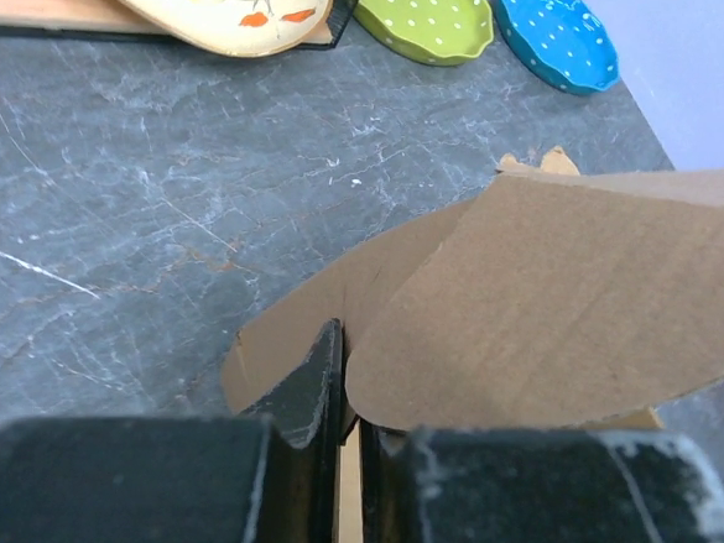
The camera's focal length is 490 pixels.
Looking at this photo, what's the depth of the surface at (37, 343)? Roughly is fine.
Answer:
around 0.26m
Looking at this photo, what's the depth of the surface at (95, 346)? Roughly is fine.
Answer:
around 0.27m
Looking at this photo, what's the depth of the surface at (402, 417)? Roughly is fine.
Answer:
around 0.08m
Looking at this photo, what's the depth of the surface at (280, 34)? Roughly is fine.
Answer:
around 0.38m
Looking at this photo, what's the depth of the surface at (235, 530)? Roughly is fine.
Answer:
around 0.03m
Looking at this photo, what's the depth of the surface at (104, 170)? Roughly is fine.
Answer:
around 0.31m
